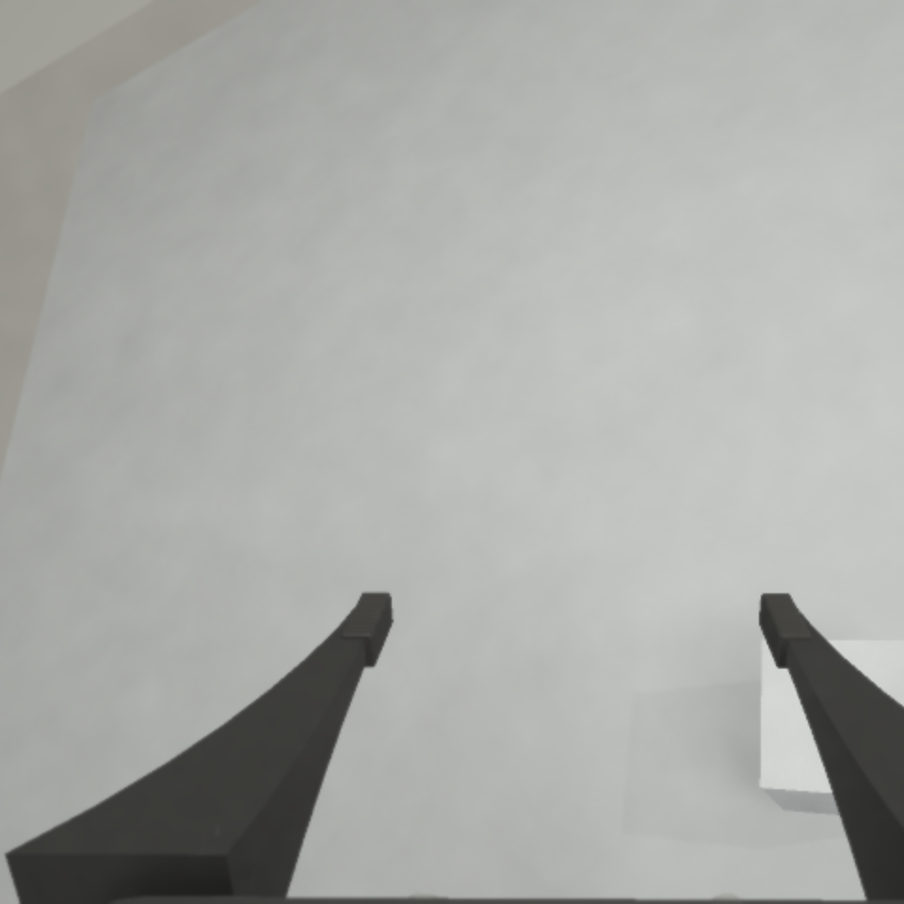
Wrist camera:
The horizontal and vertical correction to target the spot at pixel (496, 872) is 0.04 m left and 0.22 m down.
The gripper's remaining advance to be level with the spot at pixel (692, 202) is 0.43 m.
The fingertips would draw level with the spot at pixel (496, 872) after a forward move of 0.14 m.
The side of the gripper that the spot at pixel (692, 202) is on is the right.
